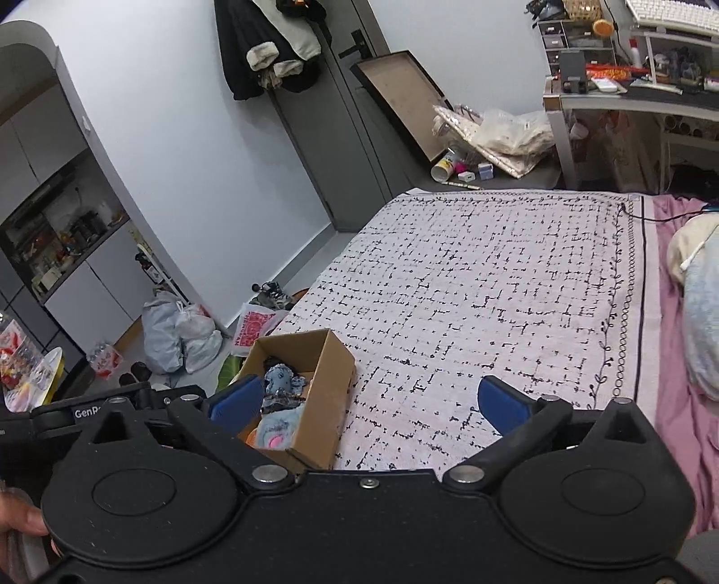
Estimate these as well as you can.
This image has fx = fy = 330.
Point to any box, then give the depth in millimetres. (328, 382), 441 mm
